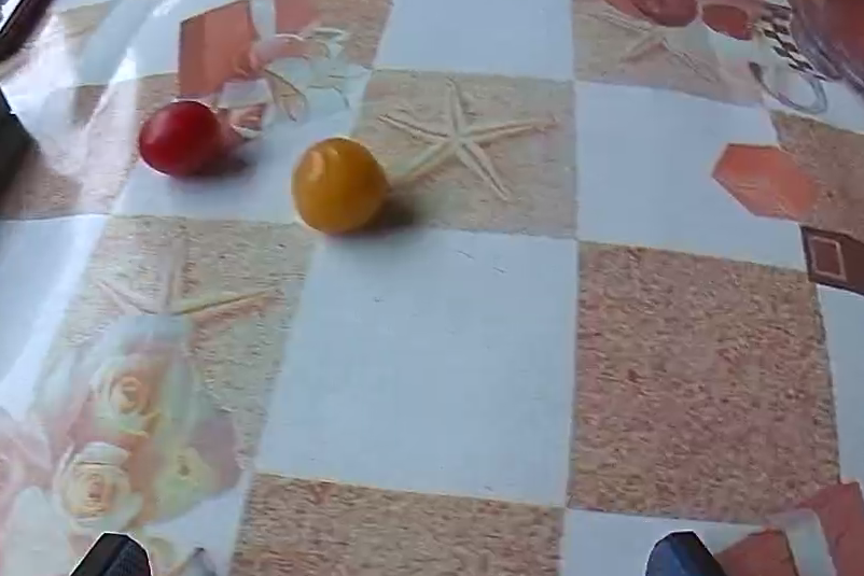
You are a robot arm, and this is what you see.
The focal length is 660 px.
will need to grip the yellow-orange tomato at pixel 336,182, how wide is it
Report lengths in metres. Roughly 0.022 metres.
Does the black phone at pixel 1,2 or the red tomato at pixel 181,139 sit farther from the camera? The black phone.
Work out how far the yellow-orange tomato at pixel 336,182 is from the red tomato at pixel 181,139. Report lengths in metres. Roughly 0.051 metres.
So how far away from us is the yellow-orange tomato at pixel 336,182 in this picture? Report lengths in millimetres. Roughly 151 millimetres.
